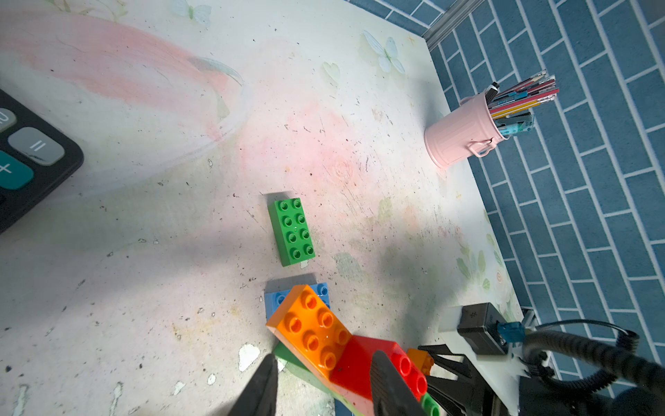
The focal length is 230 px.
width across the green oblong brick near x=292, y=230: 1.4 inches
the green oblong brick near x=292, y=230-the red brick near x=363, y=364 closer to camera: the red brick
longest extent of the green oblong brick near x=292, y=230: 2.5 inches
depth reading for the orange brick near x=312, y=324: 5.7 inches
